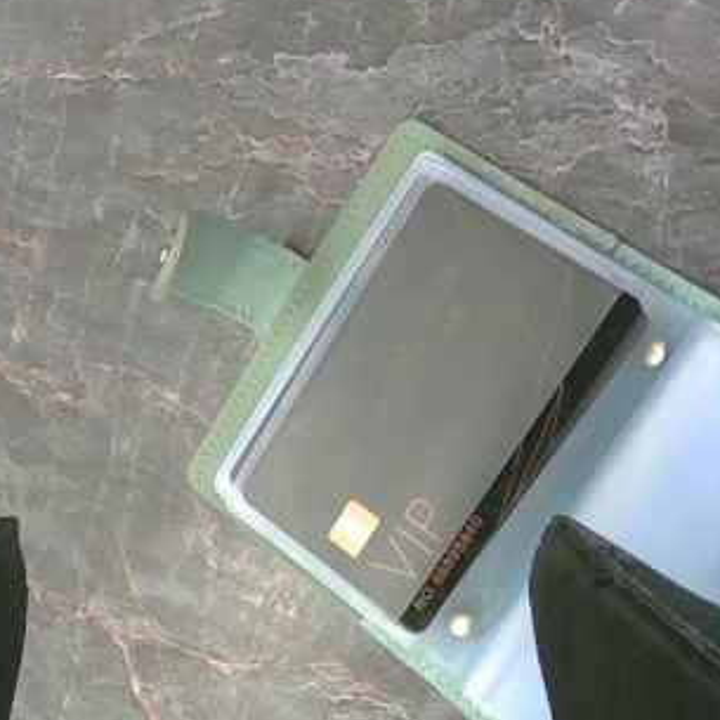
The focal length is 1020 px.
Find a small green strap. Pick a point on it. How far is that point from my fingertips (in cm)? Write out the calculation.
Where the fingertips would meet: at (276, 536), depth: about 15.0 cm
Small green strap: at (232, 270), depth: about 24.3 cm
Ahead = object depth - fingertip depth = 24.3 - 15.0 = 9.3 cm
Right of the fingertips: about -1.2 cm
Down from the fingertips: about -5.3 cm
Straight-line distance = sqrt(ahead^2 + right^2 + down^2) = sqrt(9.3^2 + (-1.2)^2 + (-5.3)^2) = 10.8 cm
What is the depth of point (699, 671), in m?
0.089
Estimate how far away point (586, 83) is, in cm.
22.2
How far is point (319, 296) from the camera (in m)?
0.246
